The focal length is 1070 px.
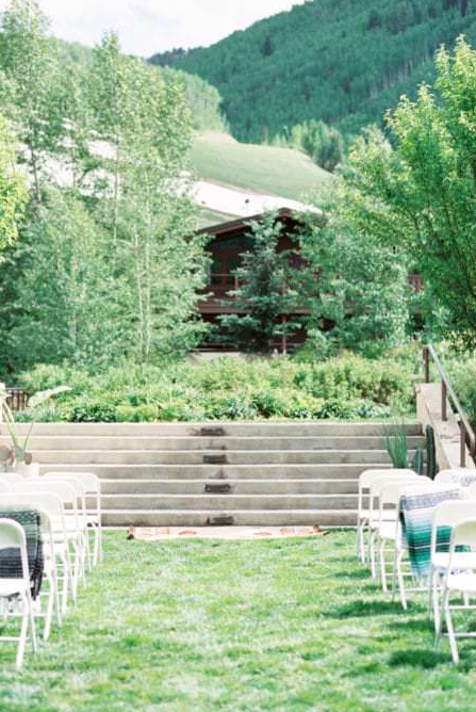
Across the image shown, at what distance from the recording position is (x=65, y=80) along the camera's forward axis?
32.5 metres

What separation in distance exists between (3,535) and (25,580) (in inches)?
12.3

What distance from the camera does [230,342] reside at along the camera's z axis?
33281 millimetres

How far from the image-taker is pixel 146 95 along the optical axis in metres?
32.5

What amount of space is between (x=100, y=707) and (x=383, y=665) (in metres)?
1.52

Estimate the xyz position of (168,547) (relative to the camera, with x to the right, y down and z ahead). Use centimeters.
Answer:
(-72, 199, 1118)

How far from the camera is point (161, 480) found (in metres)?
14.1

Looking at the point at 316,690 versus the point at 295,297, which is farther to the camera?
the point at 295,297

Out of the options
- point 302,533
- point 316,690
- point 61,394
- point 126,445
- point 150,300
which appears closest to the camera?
point 316,690

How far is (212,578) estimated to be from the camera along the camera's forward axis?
9031 mm

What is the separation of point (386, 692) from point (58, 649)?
2.04 meters

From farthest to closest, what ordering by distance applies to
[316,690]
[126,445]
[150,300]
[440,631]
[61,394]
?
[150,300], [61,394], [126,445], [440,631], [316,690]

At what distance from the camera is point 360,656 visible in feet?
18.9

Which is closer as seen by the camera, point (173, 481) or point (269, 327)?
point (173, 481)

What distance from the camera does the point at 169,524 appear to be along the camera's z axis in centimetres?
1317

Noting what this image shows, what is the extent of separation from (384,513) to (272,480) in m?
4.96

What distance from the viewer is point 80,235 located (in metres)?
27.6

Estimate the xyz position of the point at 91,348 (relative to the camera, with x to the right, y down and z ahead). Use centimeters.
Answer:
(-371, -20, 2708)

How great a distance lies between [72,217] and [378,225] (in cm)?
1429

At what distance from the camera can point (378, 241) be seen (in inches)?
674

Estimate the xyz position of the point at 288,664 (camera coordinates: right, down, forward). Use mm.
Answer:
(263, 1619, 5641)

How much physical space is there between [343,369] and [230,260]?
18088mm

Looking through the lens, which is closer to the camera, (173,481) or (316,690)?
(316,690)
